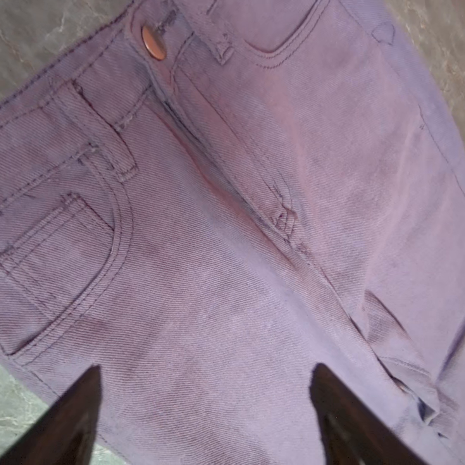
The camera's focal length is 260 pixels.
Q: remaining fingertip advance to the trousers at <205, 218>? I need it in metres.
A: Approximately 0.103 metres.
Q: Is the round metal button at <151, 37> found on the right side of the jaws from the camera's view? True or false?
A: false
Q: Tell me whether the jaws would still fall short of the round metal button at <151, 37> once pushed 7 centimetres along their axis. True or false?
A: true
